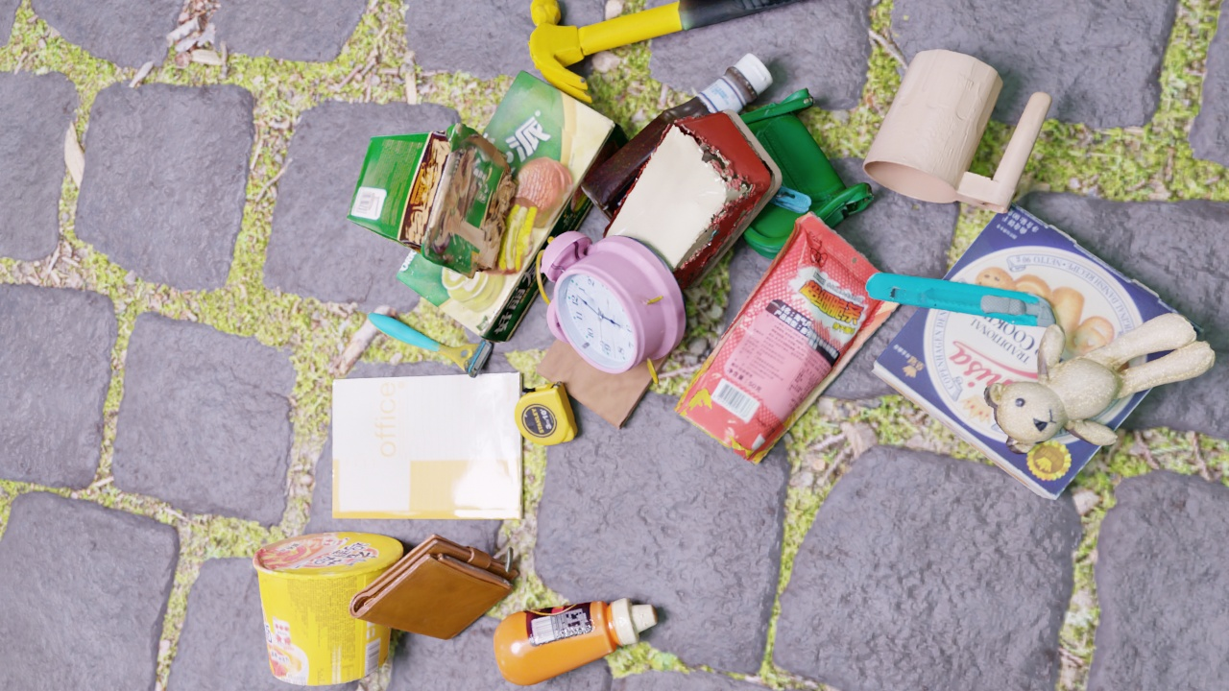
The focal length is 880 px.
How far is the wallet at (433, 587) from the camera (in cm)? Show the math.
Edges: (349, 612), (517, 570)
True size across the view ≈ 15.9 cm
Size in pixels = √((517 − 349)² + (612 − 570)²) = 173 px
Distance from the camera = focal length × true size / size in pixels = 880 × 15.9 / 173 = 80.9 cm
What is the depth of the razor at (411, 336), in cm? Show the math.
Edges: (368, 319), (492, 352)
True size across the view ≈ 12.9 cm
Size in pixels = √((492 − 368)² + (352 − 319)²) = 128 px
Distance from the camera = focal length × true size / size in pixels = 880 × 12.9 / 128 = 88.7 cm
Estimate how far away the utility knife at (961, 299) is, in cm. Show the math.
Edges: (867, 281), (1054, 314)
True size across the view ≈ 15.7 cm
Size in pixels = √((1054 − 867)² + (314 − 281)²) = 190 px
Distance from the camera = focal length × true size / size in pixels = 880 × 15.7 / 190 = 72.7 cm
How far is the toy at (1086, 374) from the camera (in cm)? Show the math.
Edges: (1009, 449), (1183, 316)
True size across the view ≈ 16.7 cm
Size in pixels = √((1183 − 1009)² + (449 − 316)²) = 219 px
Distance from the camera = focal length × true size / size in pixels = 880 × 16.7 / 219 = 67.1 cm
